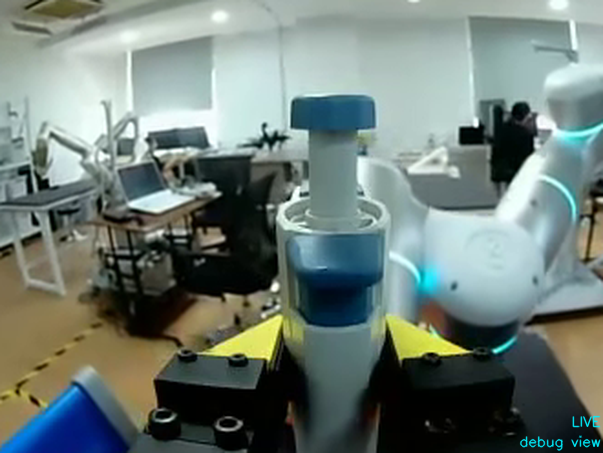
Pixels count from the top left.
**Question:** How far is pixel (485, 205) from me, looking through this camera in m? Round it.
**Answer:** 1.7 m.

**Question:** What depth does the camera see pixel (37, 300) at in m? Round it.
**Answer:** 2.5 m.

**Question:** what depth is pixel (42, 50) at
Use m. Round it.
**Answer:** 4.0 m.

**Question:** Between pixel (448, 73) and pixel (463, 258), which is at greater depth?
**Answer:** Pixel (448, 73).

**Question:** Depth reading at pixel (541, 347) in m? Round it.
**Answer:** 0.6 m.

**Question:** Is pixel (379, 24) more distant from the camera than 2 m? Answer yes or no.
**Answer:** Yes.

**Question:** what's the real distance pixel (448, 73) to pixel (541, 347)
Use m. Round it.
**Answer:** 4.8 m.

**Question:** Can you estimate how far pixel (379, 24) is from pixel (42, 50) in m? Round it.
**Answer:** 4.7 m.

